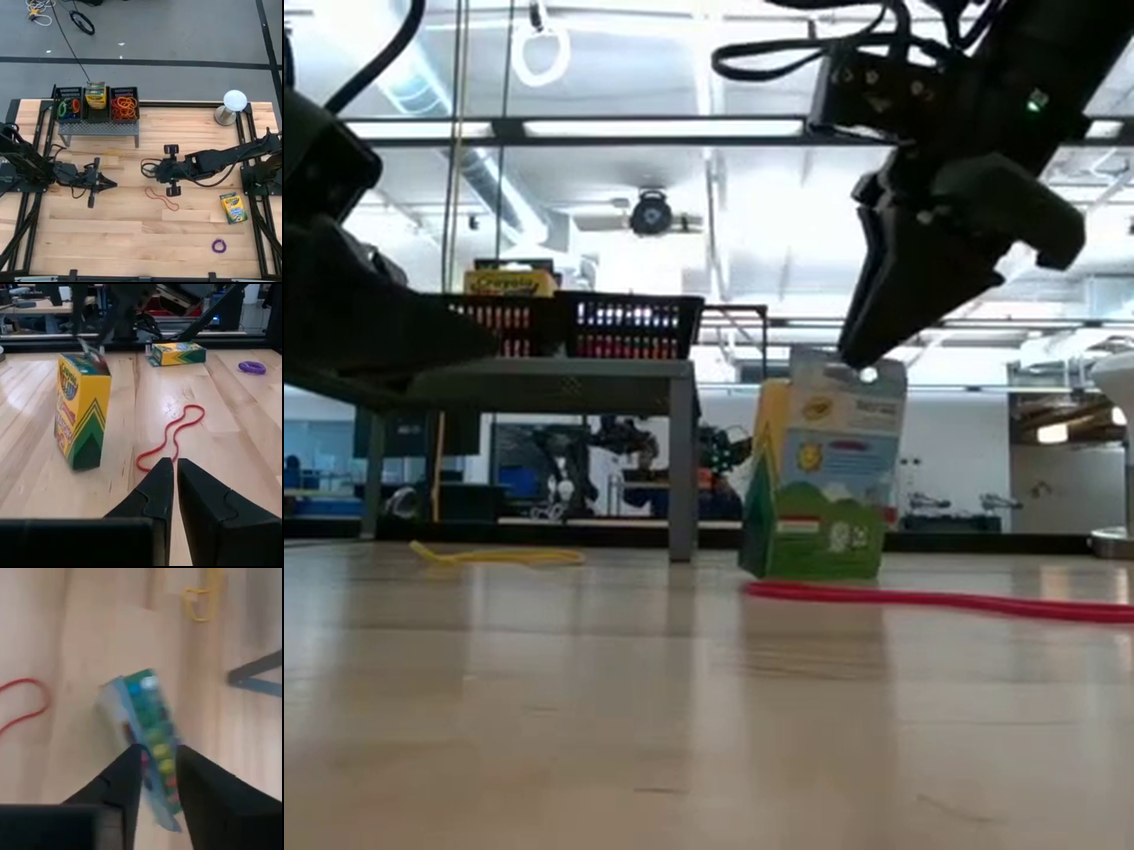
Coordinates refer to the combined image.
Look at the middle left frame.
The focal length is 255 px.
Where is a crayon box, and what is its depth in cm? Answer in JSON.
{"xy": [81, 408], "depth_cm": 21.7}
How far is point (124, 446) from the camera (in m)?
0.29
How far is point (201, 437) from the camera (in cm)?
30.3
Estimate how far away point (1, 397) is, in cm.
39.9
